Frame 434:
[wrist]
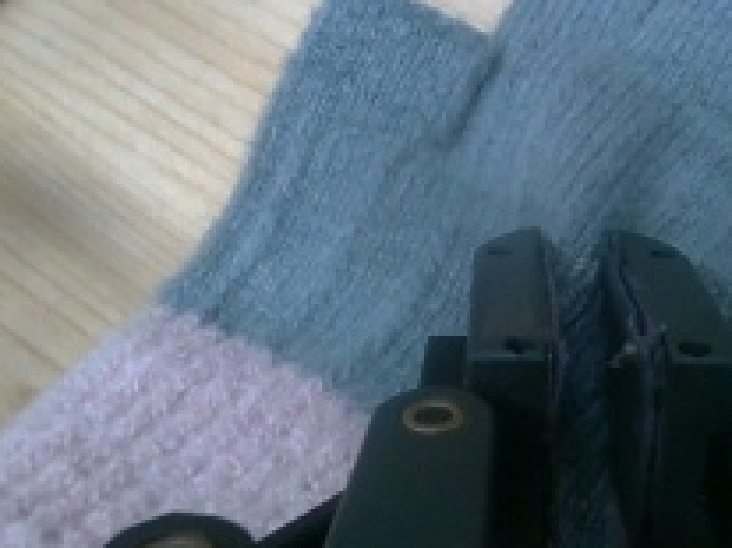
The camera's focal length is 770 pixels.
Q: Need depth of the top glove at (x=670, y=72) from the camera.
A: Somewhere near 11 centimeters.
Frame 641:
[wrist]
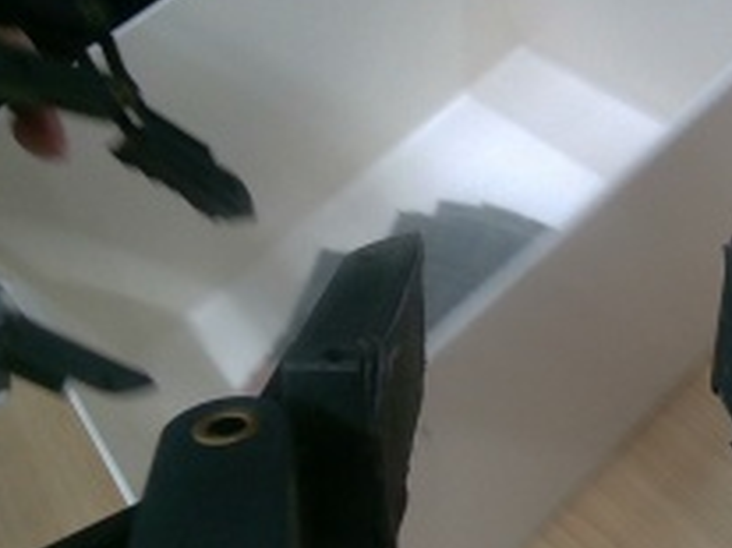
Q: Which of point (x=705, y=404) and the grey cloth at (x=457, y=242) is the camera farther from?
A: The grey cloth at (x=457, y=242) is further.
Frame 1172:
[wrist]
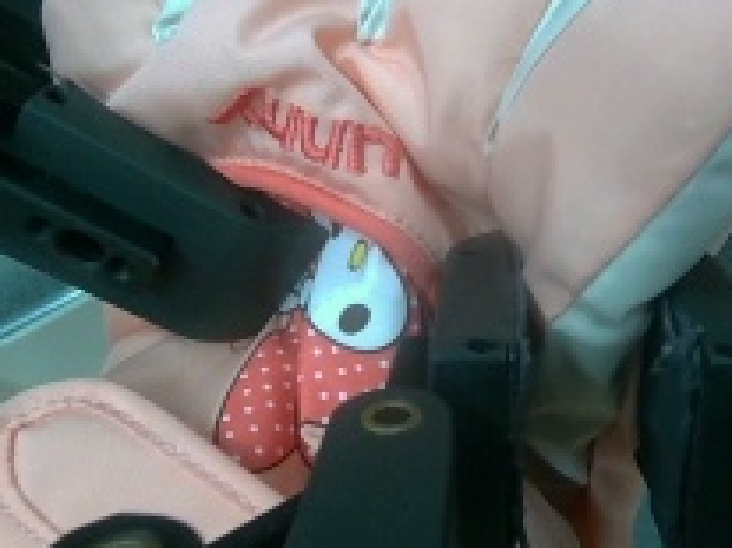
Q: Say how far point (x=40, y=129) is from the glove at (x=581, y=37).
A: About 7 centimeters.
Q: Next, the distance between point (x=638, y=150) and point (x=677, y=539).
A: roughly 4 centimeters
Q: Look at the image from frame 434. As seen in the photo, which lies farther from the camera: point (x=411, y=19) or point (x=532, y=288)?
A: Point (x=411, y=19), I'd say.
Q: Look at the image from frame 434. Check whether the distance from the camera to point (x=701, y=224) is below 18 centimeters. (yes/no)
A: Yes.
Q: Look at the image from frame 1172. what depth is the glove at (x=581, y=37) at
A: About 8 centimeters.
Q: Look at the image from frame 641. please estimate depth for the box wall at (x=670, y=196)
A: Estimated at 21 centimeters.
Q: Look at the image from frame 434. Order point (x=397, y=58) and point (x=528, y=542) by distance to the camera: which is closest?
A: Point (x=528, y=542) is the nearer one.
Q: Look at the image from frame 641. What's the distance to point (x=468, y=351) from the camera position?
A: Somewhere near 19 centimeters.
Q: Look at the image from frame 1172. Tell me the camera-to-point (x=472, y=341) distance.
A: 8 centimeters, roughly.
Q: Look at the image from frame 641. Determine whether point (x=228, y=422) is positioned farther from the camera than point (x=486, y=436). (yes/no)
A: No.
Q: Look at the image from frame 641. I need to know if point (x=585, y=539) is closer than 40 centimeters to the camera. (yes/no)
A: Yes.
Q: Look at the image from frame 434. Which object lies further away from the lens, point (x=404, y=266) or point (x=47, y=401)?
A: I think point (x=47, y=401).
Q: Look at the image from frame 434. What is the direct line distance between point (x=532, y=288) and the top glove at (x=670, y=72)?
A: The distance is about 5 centimeters.
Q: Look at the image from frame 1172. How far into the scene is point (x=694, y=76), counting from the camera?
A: I'd estimate 7 centimeters.
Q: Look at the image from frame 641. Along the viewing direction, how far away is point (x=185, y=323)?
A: 41 centimeters.
